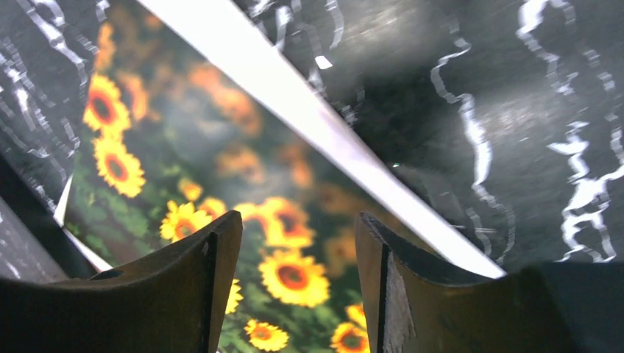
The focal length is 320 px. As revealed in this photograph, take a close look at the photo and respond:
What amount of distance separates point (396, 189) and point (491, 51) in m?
0.081

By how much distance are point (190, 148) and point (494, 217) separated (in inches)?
7.55

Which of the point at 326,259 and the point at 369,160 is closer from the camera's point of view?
the point at 369,160

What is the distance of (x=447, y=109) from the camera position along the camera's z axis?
15.5 centimetres

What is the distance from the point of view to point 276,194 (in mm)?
212

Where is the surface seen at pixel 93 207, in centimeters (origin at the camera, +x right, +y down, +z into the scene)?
(-20.0, 2.6, 28.8)

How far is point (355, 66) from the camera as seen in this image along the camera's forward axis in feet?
0.523

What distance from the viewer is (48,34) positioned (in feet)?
0.708

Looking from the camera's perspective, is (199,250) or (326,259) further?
(326,259)

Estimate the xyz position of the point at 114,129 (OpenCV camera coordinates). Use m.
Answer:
(-0.146, -0.037, 0.233)

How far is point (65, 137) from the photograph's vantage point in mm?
261

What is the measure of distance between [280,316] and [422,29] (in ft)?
0.779

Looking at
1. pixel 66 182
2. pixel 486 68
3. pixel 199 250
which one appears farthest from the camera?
pixel 66 182

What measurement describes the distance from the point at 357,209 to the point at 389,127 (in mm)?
56

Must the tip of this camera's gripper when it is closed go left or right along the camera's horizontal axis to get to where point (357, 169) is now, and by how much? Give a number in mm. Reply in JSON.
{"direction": "right", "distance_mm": 33}

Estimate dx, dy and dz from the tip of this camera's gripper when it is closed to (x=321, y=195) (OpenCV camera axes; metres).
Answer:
(0.013, -0.007, 0.051)

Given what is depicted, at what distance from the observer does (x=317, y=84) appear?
0.170 meters

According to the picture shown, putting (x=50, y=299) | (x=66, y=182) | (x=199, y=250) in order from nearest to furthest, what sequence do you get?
1. (x=50, y=299)
2. (x=199, y=250)
3. (x=66, y=182)

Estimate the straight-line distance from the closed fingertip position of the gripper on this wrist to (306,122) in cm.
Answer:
5.9

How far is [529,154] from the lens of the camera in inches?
5.97

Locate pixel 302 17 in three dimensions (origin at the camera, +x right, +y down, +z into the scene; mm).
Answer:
(-5, -80, 157)

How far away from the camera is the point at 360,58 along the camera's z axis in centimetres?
15.7

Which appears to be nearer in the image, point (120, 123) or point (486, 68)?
point (486, 68)

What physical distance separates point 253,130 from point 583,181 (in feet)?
0.569

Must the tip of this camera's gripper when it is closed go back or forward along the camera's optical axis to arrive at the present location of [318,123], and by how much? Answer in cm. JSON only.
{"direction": "forward", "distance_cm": 2.9}

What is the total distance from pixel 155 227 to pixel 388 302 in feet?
0.791

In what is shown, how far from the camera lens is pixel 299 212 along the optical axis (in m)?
0.212
